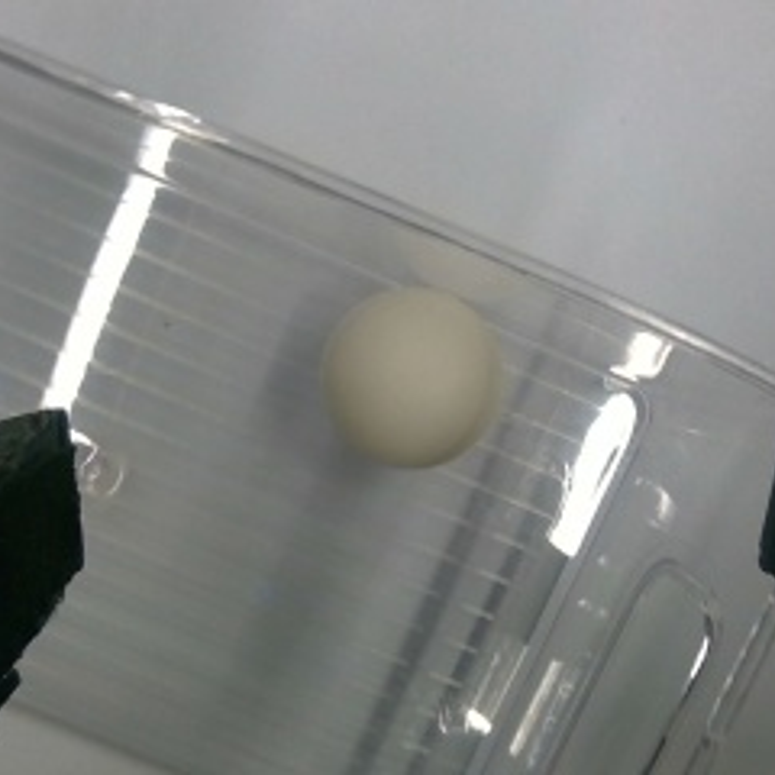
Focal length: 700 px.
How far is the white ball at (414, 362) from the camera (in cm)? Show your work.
Real span ≈ 3.9 cm
Edge pixels: (414, 289), (414, 466)
Span in pixels = 466 - 289 = 177 px
Depth = focal length · real span / span in pixels = 700 · 3.9 / 177 = 15.4 cm
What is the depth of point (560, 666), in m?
0.197
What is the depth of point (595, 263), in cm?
18.3
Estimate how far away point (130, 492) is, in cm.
19.1
